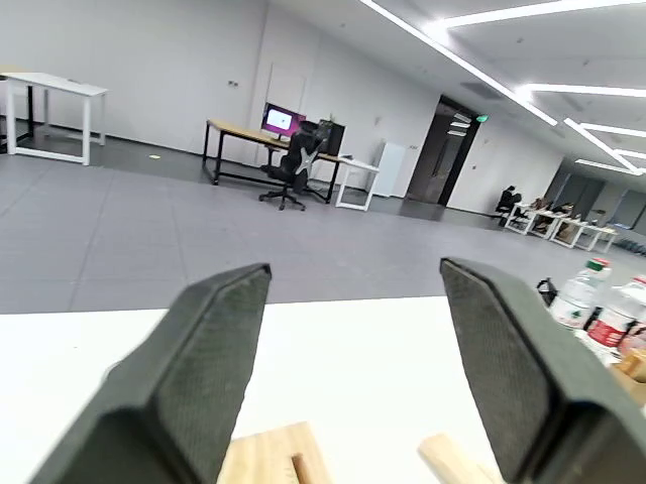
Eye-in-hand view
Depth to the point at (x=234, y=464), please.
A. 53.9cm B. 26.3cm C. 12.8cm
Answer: B.
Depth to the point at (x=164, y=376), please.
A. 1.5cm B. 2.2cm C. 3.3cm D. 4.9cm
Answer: D.
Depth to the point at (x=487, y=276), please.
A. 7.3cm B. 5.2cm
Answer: A.
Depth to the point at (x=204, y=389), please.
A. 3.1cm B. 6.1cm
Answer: B.
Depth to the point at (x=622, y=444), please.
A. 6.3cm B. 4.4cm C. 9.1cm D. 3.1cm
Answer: B.
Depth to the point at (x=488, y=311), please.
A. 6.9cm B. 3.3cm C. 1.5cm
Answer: A.
